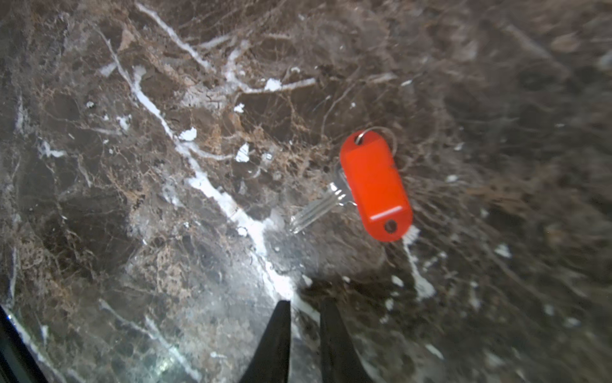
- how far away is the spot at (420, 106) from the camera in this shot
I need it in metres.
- 0.100m
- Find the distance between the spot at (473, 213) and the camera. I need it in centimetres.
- 9.2cm
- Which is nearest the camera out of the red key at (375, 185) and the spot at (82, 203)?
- the red key at (375, 185)
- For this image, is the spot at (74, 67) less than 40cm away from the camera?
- yes
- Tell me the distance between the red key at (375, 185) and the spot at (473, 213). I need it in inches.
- 1.7in
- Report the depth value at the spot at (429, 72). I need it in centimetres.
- 10.1cm
